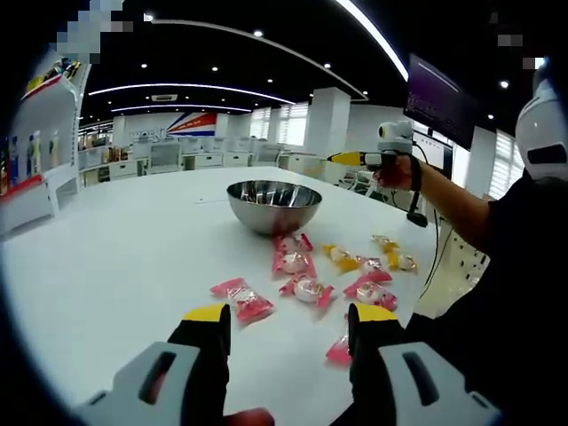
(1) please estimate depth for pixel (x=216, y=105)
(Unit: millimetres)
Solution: Approximately 5518 millimetres
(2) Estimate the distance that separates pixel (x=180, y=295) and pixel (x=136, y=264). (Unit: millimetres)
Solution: Approximately 120 millimetres
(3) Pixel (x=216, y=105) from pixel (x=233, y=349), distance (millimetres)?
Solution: Approximately 7268 millimetres
